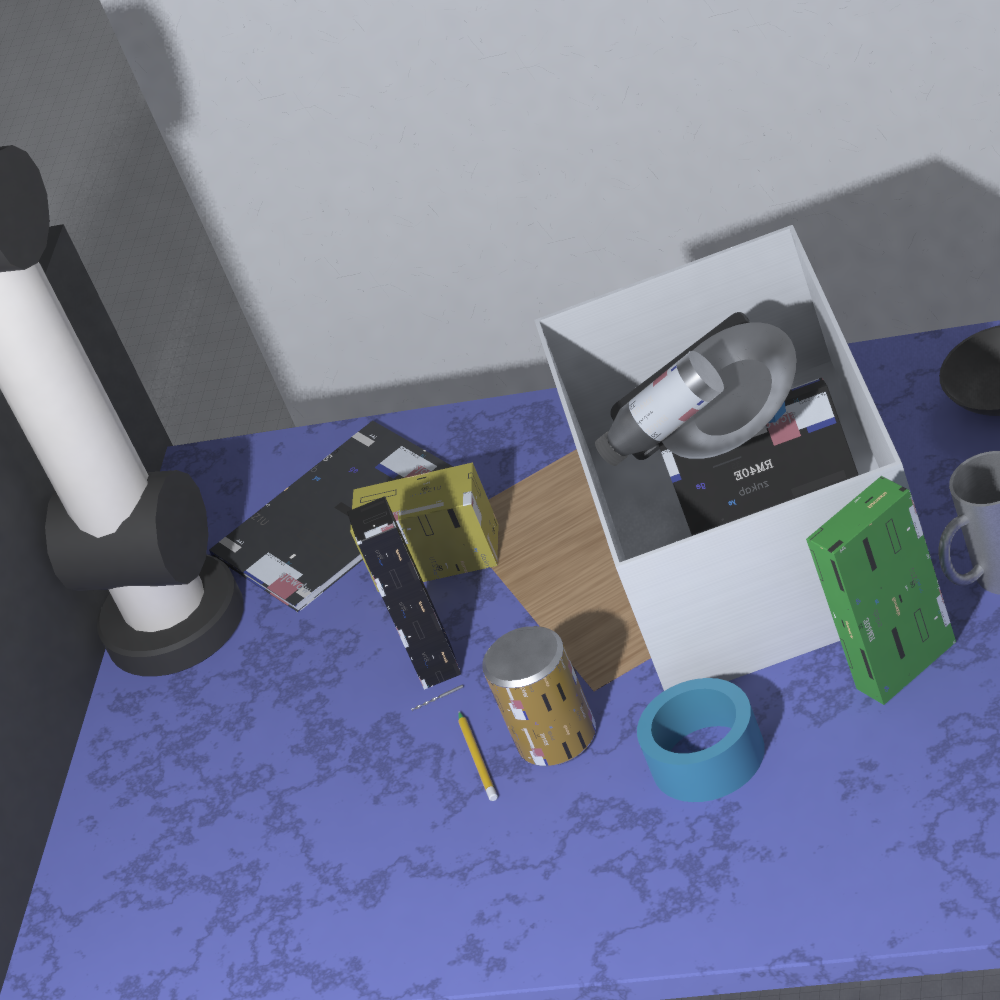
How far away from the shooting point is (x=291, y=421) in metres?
4.694

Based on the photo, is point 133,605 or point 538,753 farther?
point 133,605

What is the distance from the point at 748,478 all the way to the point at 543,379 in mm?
752

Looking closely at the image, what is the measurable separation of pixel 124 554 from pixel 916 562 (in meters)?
0.762

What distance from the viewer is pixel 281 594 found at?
3195mm

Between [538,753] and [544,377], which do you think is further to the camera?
[544,377]

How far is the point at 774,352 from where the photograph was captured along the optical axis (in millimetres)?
3011

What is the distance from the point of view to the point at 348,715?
3.051m

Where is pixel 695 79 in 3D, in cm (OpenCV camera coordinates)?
(20.5, -44.1, 345.4)

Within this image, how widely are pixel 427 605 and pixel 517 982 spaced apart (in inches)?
15.72

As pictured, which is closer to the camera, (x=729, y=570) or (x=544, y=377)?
(x=729, y=570)

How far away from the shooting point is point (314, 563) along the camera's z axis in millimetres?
3214

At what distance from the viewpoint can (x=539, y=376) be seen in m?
3.765

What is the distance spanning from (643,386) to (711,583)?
30.7 centimetres

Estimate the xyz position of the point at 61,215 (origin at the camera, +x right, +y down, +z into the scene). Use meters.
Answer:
(-0.704, -0.457, 5.288)

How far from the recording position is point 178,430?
4762 mm

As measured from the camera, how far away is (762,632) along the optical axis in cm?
290.2
